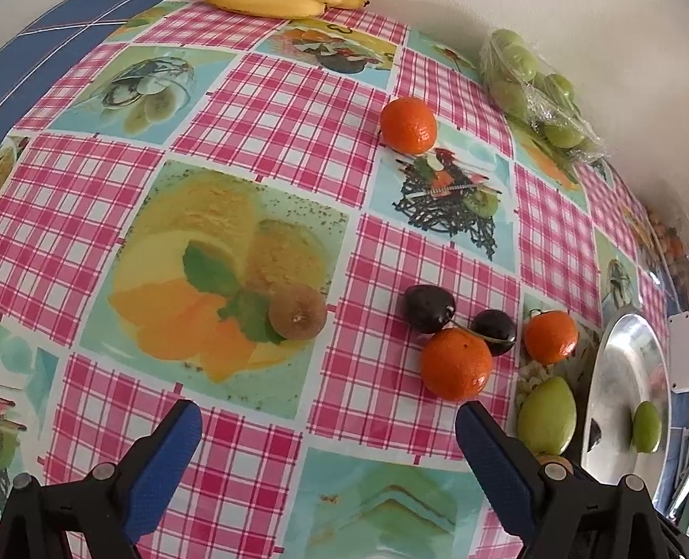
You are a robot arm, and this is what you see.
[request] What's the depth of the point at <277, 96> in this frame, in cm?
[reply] 20.3 cm.
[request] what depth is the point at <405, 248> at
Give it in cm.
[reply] 18.7 cm.
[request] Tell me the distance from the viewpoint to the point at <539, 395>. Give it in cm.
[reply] 15.9 cm.
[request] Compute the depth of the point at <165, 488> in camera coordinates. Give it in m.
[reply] 0.067 m.
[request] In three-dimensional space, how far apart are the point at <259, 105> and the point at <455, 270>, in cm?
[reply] 16.9 cm.
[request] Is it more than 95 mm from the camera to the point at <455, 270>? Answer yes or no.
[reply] Yes.
